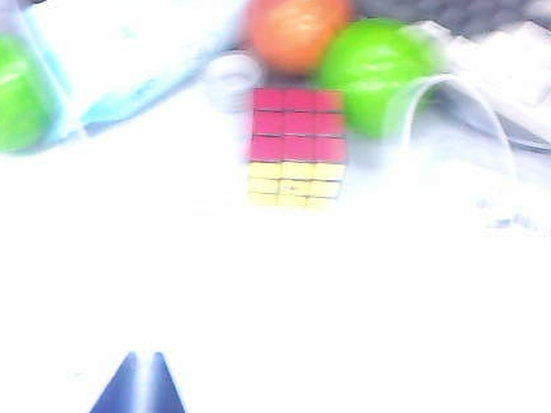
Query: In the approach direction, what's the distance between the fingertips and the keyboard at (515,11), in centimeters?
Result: 34.4 centimeters
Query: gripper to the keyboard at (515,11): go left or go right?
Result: Right
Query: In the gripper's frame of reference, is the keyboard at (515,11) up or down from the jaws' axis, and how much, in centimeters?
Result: Down 6.4 centimeters
